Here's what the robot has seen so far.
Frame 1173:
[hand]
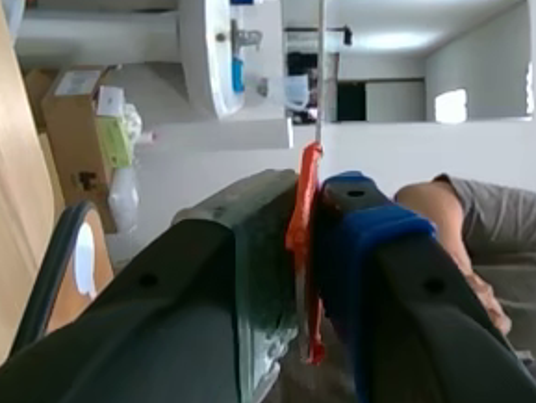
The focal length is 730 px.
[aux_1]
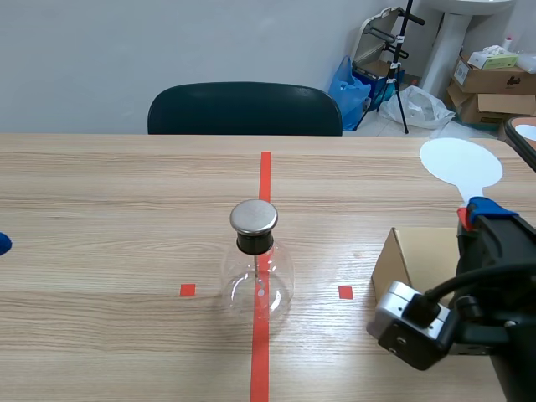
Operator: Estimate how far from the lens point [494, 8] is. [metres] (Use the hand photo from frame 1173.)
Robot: 2.65
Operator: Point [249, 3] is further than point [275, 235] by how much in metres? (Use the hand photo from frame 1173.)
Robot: 2.30
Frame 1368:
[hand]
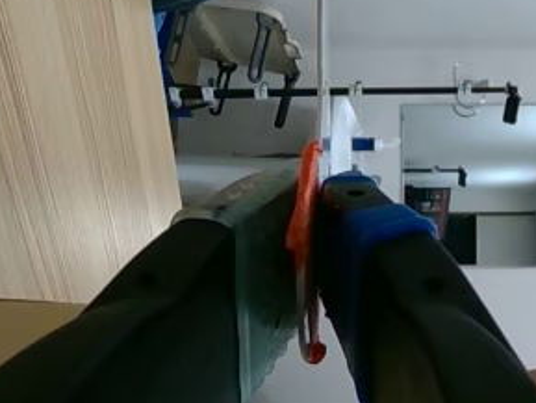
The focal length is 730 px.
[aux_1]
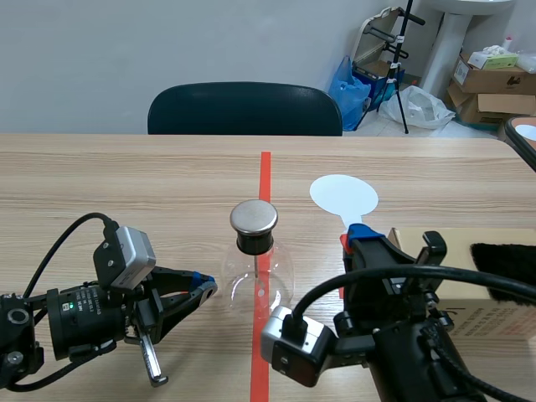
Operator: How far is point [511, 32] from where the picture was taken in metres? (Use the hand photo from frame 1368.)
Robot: 2.37
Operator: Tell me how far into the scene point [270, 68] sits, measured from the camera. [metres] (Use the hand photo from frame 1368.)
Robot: 2.42
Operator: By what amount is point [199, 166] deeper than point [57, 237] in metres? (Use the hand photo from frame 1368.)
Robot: 2.02
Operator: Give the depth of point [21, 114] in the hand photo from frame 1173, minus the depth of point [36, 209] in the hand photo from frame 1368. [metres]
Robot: 0.21
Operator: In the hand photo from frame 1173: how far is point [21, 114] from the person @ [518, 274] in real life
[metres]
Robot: 0.69
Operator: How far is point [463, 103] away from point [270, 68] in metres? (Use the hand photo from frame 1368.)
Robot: 0.69
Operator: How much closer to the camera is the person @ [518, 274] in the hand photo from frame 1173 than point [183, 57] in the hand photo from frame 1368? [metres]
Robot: 1.29
